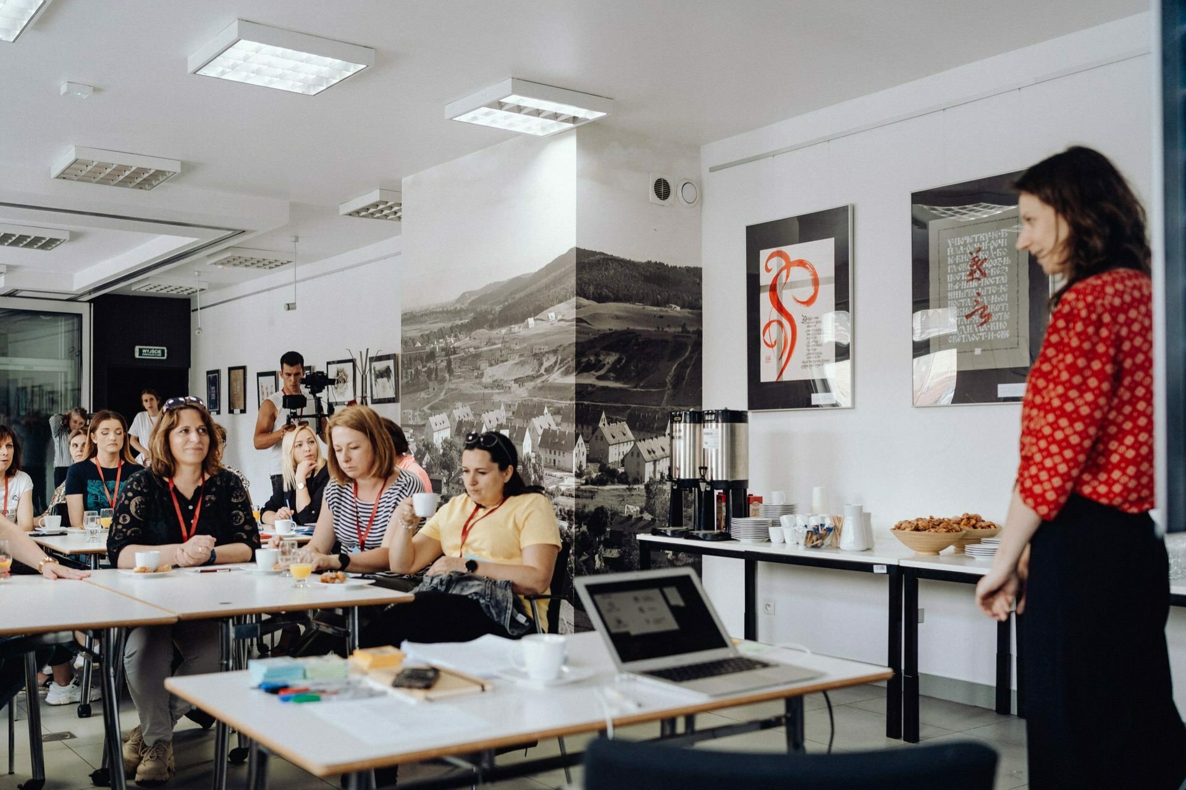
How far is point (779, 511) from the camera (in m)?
5.004
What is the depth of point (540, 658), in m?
1.966
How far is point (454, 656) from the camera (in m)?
2.139
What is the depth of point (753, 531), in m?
4.836
